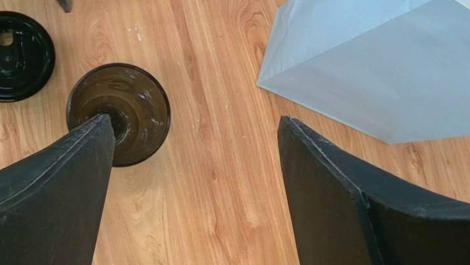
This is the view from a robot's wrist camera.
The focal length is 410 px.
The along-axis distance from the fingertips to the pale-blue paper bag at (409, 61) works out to 0.146 metres.
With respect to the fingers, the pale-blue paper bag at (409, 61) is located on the right.
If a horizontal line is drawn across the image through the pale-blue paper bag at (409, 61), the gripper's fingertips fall below it.
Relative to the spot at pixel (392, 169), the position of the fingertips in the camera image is higher.
